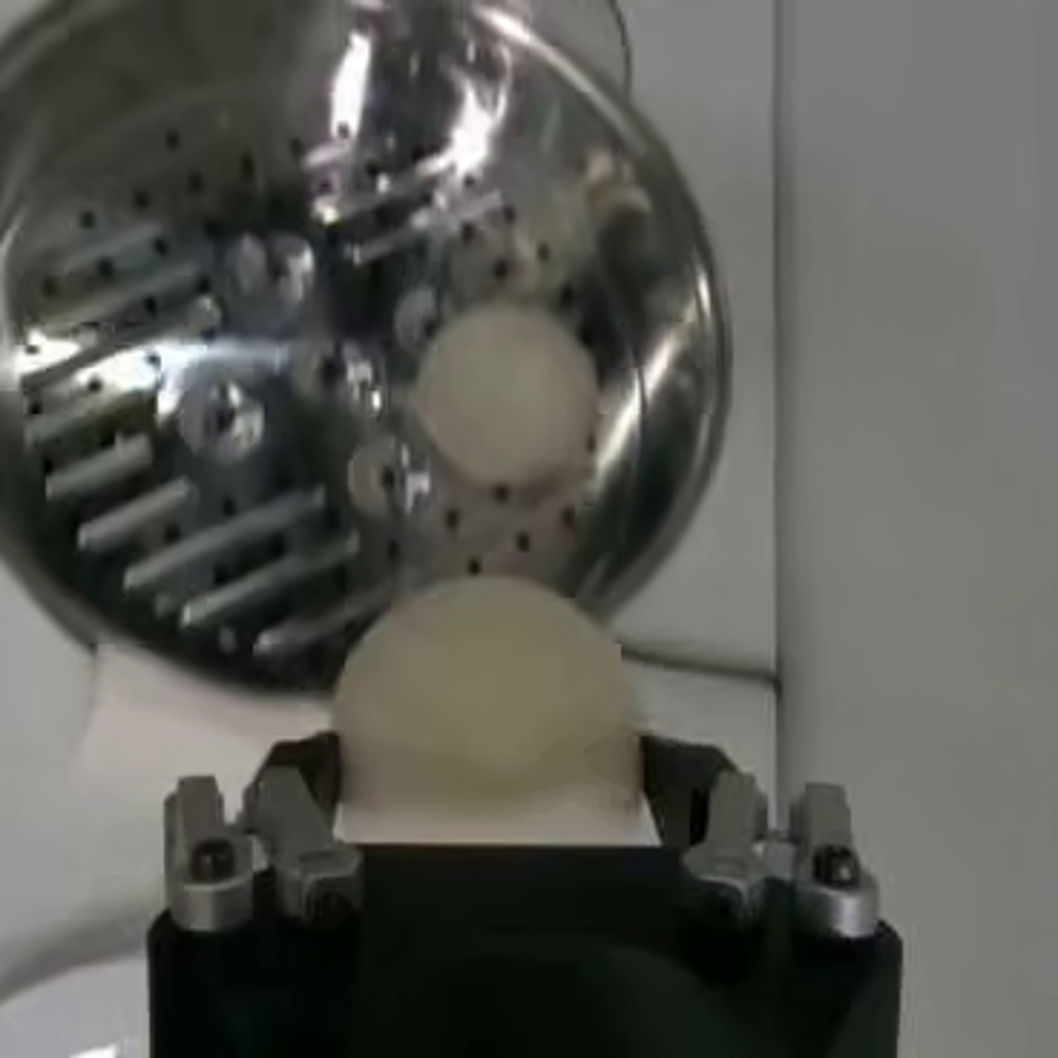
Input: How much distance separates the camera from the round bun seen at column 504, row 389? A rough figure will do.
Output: 37 cm
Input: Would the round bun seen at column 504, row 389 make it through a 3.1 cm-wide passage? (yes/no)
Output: no
